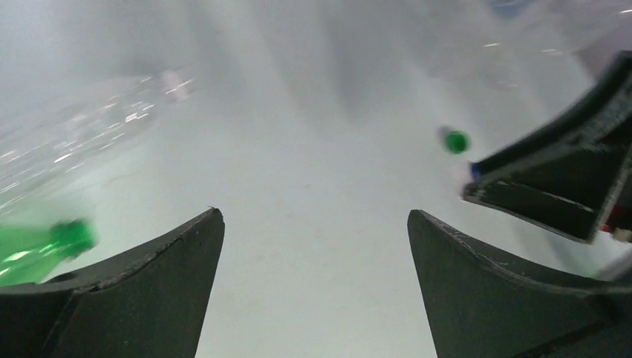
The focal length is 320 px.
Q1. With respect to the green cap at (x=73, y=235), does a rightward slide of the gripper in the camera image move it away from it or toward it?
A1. away from it

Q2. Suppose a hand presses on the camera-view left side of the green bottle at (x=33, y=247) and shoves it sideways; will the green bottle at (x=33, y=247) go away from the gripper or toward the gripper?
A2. toward the gripper

